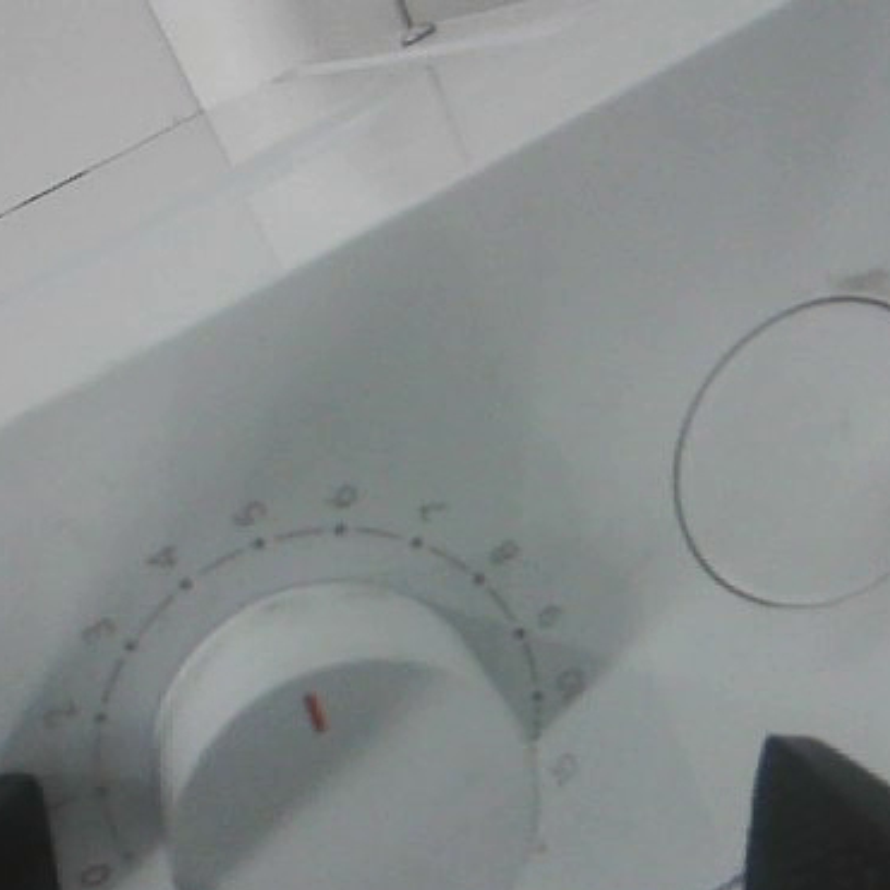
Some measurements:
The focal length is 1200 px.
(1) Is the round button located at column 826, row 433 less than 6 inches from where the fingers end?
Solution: Yes.
